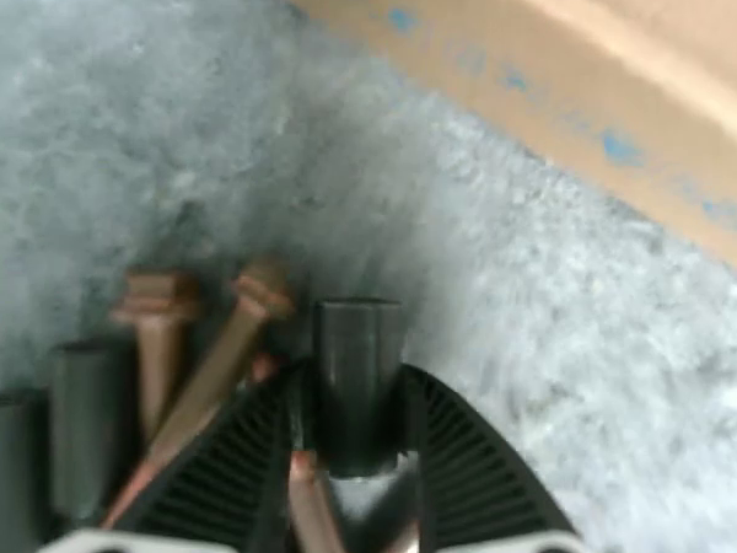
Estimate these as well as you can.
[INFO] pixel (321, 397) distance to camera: 11.5 centimetres
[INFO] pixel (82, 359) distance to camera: 11.7 centimetres
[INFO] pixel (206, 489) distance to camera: 8.7 centimetres
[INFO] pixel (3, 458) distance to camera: 12.0 centimetres
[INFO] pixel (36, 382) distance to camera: 13.1 centimetres
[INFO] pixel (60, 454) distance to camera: 11.8 centimetres
